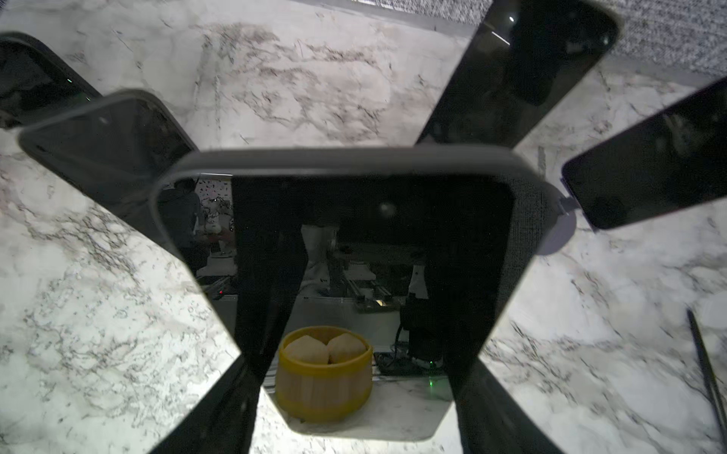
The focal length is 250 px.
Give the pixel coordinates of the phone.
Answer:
(365, 235)

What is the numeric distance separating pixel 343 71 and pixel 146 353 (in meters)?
0.407

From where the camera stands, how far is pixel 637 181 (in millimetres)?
213

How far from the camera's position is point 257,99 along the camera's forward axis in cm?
34.6

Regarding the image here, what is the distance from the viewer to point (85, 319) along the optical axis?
0.990 ft

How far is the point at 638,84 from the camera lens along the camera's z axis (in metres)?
0.332

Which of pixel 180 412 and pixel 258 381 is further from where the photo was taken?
pixel 180 412

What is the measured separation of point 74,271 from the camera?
12.29 inches

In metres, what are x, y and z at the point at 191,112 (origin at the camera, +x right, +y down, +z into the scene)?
(-0.220, -0.134, 0.346)

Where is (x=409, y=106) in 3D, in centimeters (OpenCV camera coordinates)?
(7.5, -13.8, 33.7)

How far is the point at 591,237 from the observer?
0.983ft

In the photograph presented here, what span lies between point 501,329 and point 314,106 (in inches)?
13.48

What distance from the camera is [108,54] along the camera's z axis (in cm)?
36.6

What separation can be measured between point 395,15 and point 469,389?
45.3cm

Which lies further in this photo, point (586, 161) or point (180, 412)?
point (180, 412)

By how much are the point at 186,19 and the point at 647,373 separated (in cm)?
71.3

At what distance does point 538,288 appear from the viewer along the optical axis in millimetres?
291

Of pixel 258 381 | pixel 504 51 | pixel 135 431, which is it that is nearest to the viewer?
pixel 258 381
